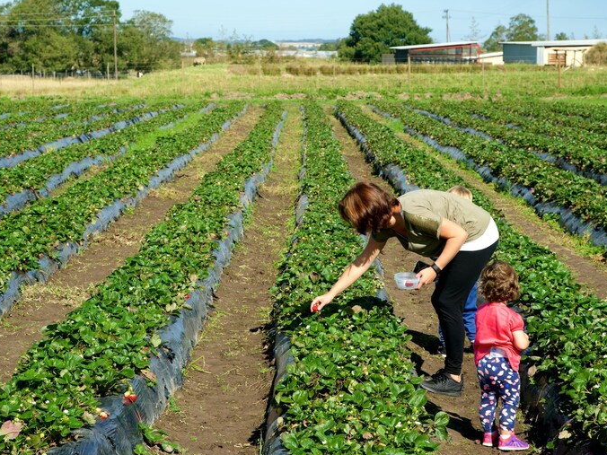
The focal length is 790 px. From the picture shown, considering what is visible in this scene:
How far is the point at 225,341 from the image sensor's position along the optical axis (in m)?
8.52

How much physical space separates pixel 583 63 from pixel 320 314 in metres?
64.8

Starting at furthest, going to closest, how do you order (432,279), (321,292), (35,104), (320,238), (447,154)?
(35,104)
(447,154)
(320,238)
(321,292)
(432,279)

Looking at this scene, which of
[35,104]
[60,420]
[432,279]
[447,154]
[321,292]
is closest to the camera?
[60,420]

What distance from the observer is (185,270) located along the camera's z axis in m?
8.75

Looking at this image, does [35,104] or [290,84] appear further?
[290,84]

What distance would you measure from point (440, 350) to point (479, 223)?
7.19 feet

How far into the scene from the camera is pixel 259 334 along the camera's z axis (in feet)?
28.6

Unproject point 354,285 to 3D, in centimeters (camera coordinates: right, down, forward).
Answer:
(50, 58, 781)

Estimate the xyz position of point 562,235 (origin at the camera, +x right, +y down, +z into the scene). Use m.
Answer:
(4.23, 0.13, 13.11)

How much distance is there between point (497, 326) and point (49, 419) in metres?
3.23

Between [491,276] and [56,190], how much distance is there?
12764mm

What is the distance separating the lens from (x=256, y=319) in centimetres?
927

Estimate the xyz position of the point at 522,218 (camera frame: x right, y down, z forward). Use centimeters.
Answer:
(395, -16, 1447)

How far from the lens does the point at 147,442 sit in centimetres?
603

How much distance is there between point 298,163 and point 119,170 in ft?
21.2

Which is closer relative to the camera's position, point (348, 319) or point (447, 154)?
point (348, 319)

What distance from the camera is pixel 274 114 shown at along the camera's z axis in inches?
1352

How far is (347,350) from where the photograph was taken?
20.1 ft

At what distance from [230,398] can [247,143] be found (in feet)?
47.8

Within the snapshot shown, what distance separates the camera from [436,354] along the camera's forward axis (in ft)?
26.5

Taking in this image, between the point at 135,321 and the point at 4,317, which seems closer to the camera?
the point at 135,321

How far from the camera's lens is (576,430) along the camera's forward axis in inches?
223
